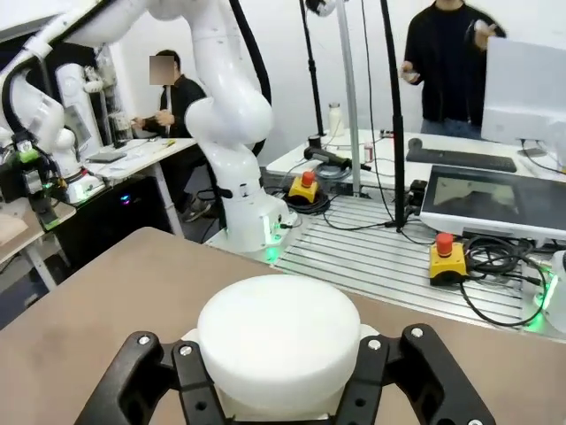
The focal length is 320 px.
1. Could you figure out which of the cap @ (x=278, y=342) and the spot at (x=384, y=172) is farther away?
the spot at (x=384, y=172)
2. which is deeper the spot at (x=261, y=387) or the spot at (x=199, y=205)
the spot at (x=199, y=205)
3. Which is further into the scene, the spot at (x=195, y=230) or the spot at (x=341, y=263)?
the spot at (x=195, y=230)
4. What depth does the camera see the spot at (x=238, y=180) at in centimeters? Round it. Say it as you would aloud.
seventy-five centimetres
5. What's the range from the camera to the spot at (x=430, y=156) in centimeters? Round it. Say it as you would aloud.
one hundred eight centimetres
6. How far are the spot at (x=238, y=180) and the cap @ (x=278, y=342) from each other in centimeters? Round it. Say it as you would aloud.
sixty-eight centimetres
